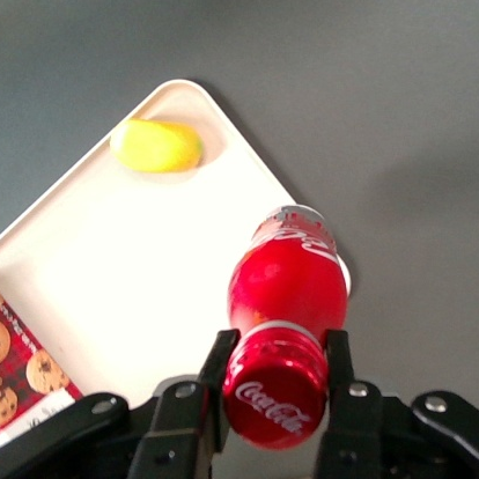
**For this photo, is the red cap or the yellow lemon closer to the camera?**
The red cap is closer.

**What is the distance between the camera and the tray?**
Maybe 45cm.

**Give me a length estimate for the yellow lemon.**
Maybe 8cm.

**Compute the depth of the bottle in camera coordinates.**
The camera is 15cm from the bottle.

